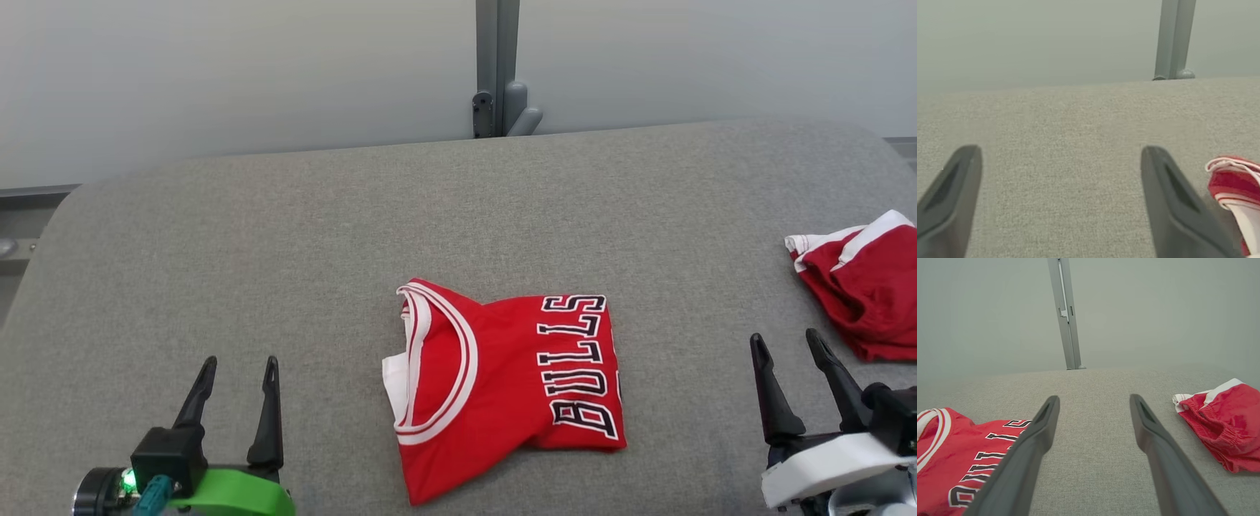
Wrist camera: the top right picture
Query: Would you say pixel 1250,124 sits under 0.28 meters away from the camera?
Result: Nope
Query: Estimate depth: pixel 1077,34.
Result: 76.4 centimeters
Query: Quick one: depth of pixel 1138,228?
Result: 28.6 centimeters
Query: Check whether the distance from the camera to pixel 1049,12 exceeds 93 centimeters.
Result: Nope
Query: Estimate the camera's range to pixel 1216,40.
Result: 82.3 centimeters
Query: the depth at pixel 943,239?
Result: 7.5 centimeters
